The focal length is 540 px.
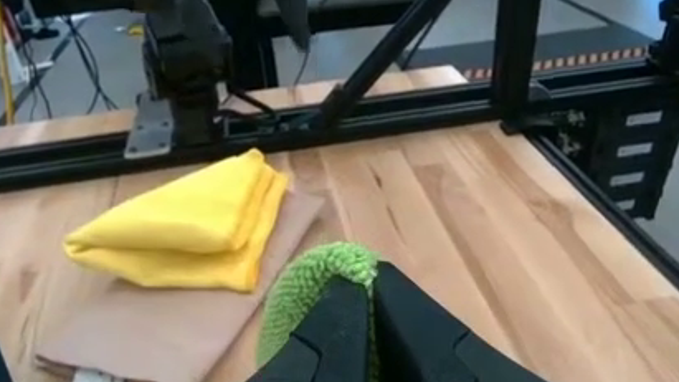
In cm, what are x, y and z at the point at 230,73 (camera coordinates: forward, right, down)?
(58.3, -12.0, -12.8)

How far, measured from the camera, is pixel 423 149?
0.604 m

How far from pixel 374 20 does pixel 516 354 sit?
2.357 ft

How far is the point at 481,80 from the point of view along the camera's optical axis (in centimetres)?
70.0

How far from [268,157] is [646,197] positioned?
517 mm

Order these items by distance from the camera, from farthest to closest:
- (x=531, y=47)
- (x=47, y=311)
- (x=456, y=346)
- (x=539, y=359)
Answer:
(x=531, y=47) → (x=47, y=311) → (x=539, y=359) → (x=456, y=346)

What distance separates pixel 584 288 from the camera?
416 millimetres

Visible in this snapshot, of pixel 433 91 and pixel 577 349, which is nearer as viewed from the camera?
pixel 577 349

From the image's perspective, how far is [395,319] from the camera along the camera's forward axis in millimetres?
79

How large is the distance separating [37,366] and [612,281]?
1.440 ft

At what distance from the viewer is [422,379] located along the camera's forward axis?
67 millimetres

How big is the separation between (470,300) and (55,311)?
33.4cm

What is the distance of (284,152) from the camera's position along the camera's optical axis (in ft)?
2.034

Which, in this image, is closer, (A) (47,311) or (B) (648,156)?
(A) (47,311)

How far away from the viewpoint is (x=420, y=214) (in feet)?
1.663

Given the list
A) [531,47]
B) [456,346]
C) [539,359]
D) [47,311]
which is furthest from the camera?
[531,47]

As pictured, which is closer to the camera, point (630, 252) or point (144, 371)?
point (144, 371)

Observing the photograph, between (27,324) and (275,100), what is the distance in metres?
0.426

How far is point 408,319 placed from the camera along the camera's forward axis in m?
0.078

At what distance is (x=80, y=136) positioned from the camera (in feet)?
2.129

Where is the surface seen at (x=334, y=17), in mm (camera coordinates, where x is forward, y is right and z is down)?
(934, -10, -302)

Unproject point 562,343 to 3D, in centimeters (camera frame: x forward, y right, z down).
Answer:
(37.4, 15.4, 10.5)

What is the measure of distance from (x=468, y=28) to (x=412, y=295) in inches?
136.36
